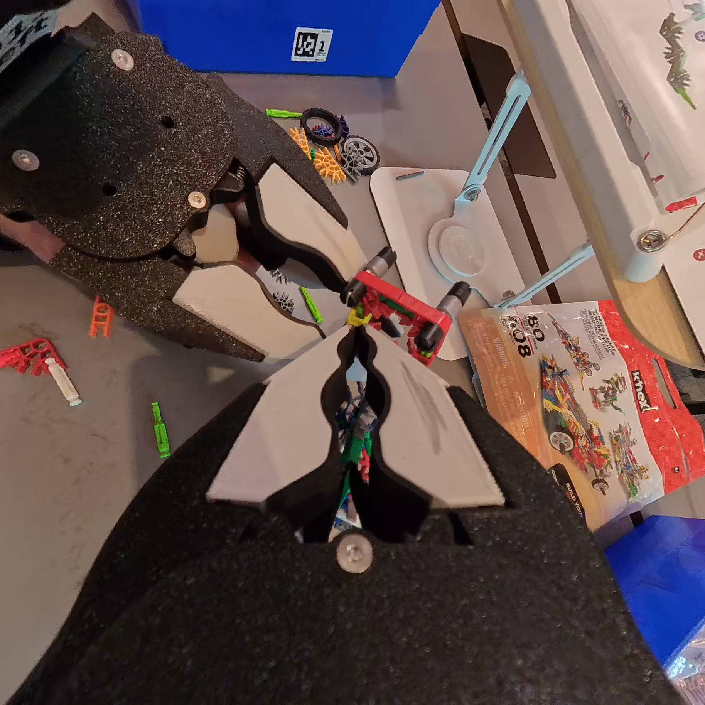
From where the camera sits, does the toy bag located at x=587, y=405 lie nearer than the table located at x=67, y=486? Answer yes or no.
no
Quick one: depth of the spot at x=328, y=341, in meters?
Its depth is about 0.117 meters.
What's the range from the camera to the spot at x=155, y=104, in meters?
It's roughly 0.105 meters from the lens.
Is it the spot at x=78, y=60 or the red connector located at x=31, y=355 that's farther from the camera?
The red connector located at x=31, y=355 is the farther one.
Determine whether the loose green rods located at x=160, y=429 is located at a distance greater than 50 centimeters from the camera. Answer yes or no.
no
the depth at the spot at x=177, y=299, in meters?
Somewhere near 0.115 meters.
